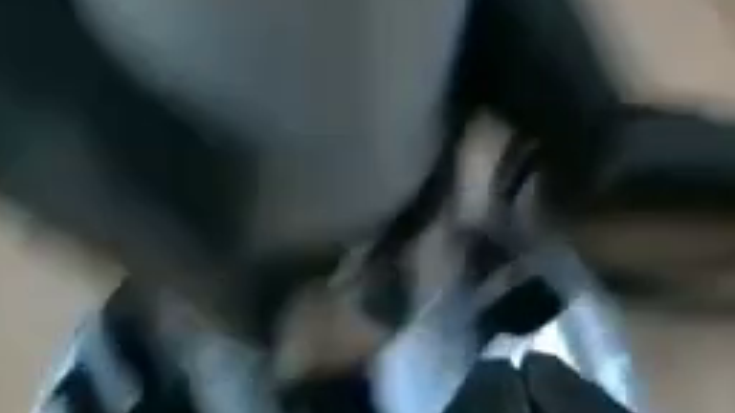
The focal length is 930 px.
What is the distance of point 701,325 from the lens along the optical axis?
179 mm

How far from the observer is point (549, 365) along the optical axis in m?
0.099

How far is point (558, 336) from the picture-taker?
16.1cm

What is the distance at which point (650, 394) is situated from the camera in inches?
6.65

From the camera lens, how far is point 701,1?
0.241 meters

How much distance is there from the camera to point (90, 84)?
0.317ft
